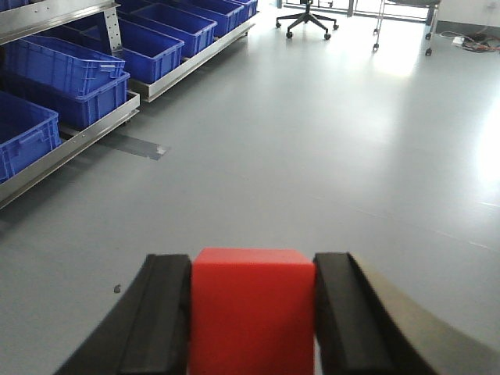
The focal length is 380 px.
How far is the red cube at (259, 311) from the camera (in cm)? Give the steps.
Actual span: about 3.3 cm
Edges: (192, 311), (313, 312)
Apparent span = sqrt((313 - 192)^2 + (312 - 311)^2) = 121 px
Distance from the camera = focal length * actual span / apparent span = 380 * 3.3 / 121 = 10.4 cm
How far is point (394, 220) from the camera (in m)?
1.61
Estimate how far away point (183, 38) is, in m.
2.46
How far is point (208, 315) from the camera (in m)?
0.10
